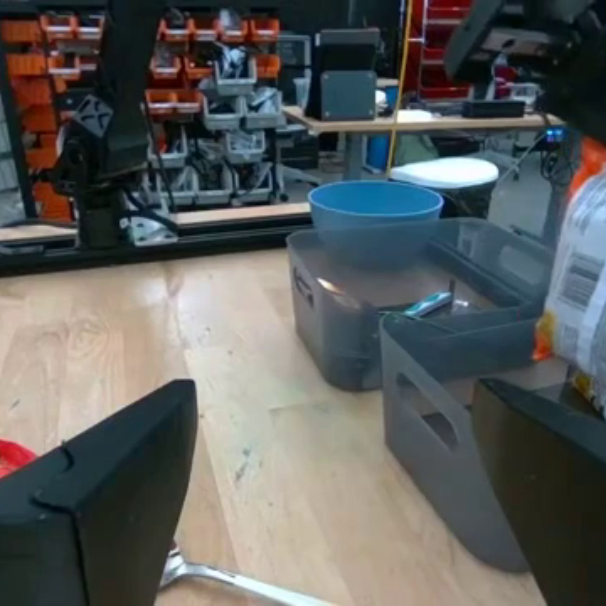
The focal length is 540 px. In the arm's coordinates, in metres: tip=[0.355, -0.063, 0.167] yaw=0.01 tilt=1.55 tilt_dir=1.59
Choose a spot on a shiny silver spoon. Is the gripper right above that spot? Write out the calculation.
Shiny silver spoon: at (182, 569)
Where the gripper would land: below the picture
Error right in the picture ≈ -0.062 m
Error up in the picture ≈ 0.099 m
Picture right, in the arm's axes = (cos(yaw), sin(yaw)) = (cos(0.01), sin(0.01)) = (1.000, 0.010)
Picture up, in the arm's axes = (-sin(yaw), cos(yaw)) = (-0.010, 1.000)
Move = error right × picture right + error up × picture up = -0.062 × (1.000, 0.010) + 0.099 × (-0.010, 1.000) = (-0.063, 0.098) m
New position = tip + move = (0.355, -0.063) + (-0.063, 0.098) = (0.292, 0.035) m
Distance to move = √((-0.063)² + 0.098²) = 0.117 m
Lined up (within 0.02 m)? 0.117 ≥ 0.02, so no
